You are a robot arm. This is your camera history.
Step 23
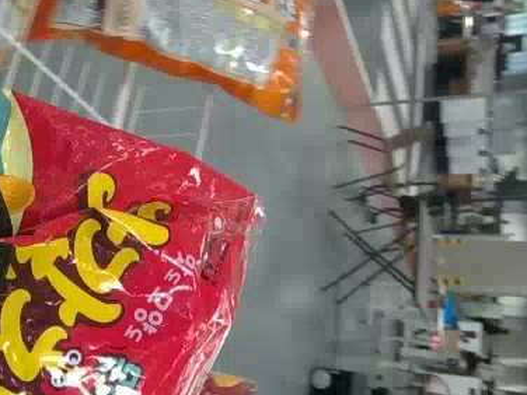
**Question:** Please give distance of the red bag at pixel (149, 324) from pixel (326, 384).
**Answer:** About 4153 mm

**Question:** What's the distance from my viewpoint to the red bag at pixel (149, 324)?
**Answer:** About 174 mm

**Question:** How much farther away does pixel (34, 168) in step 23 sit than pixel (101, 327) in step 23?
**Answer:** About 25 mm

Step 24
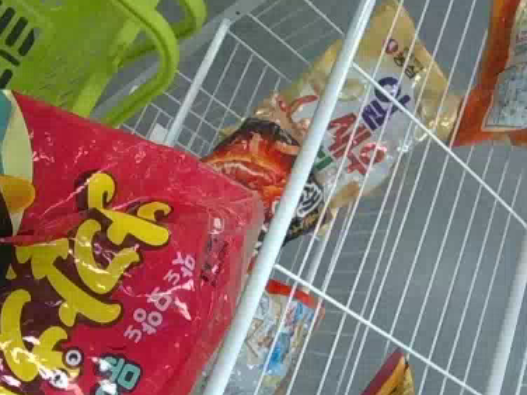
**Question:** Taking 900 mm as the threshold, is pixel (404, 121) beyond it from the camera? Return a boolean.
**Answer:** False

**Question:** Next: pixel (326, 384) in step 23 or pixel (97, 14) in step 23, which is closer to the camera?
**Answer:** Pixel (97, 14) in step 23

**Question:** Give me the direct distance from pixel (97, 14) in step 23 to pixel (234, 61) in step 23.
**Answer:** About 110 mm

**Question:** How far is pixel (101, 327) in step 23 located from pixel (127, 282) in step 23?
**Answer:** About 16 mm

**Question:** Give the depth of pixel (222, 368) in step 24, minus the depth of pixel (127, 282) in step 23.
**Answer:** 140 mm

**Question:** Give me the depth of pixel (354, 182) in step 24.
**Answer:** About 681 mm

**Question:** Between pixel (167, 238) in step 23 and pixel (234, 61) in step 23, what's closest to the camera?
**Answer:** Pixel (167, 238) in step 23

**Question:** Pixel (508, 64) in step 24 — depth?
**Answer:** About 466 mm

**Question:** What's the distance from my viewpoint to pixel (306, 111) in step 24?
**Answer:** About 649 mm

